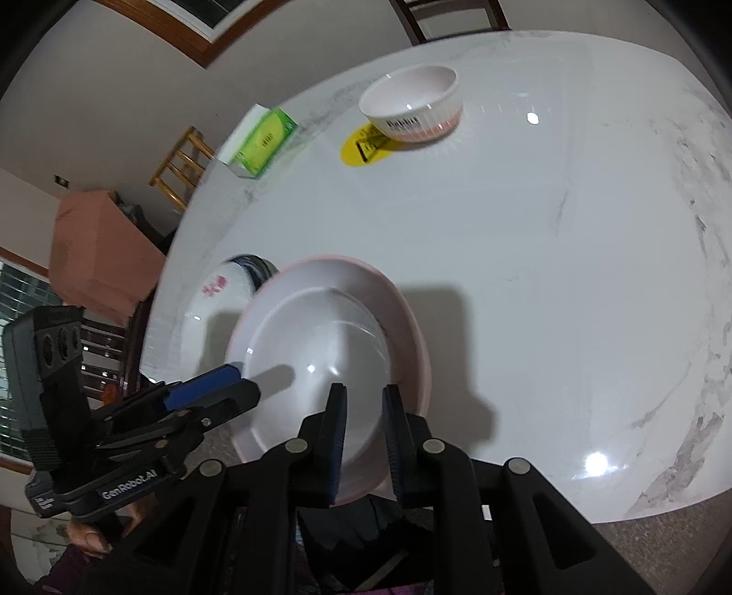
Input: Depth estimate for point column 571, row 139, please. Give it in cm.
Output: around 17.8 cm
Input: For my depth test, please say which of point column 481, row 230 and point column 134, row 204 is the farther object.
Output: point column 134, row 204
Input: How far away does point column 337, row 268 sit from the point where this was shot (cm)?
Output: around 16.8 cm
Input: Can you estimate how far point column 498, row 316 is from point column 134, row 204 (cm)?
Output: around 268.7 cm
Input: Depth of point column 329, row 201 from the viewer (cm)?
Output: around 31.4 cm
Input: What's the camera depth reading for point column 498, row 316 (cm)?
Output: around 18.6 cm
Input: What depth would a depth sensor at the camera report for point column 410, row 498 (cm)?
Output: around 6.5 cm
Input: How distant is point column 337, row 268 from point column 481, row 230 (cm)?
Output: around 12.8 cm
